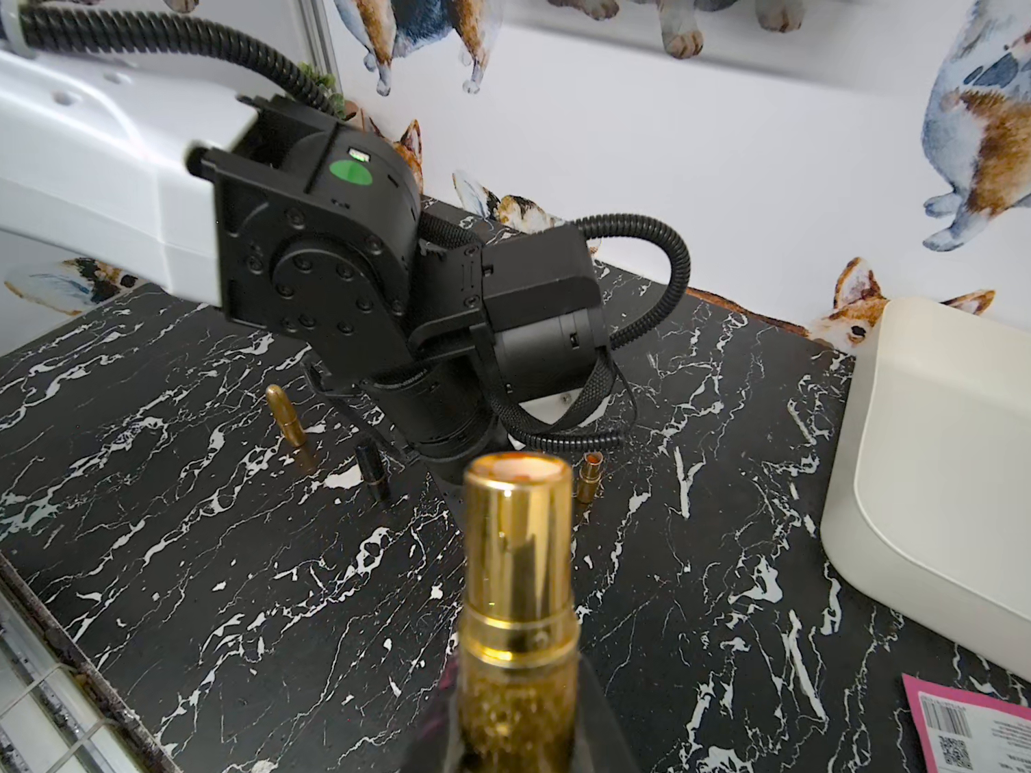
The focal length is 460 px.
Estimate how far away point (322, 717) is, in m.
0.330
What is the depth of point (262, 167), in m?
0.149
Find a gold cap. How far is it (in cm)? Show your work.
Position in the image: (545, 626)
Endpoints: (466, 560), (570, 560)
Size in pixels = 570 - 466 = 104 px
Physical size ≈ 1.6 cm
Distance from the camera = focal length · physical size / size in pixels = 460 · 1.6 / 104 = 7.1 cm
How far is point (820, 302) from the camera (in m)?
0.595
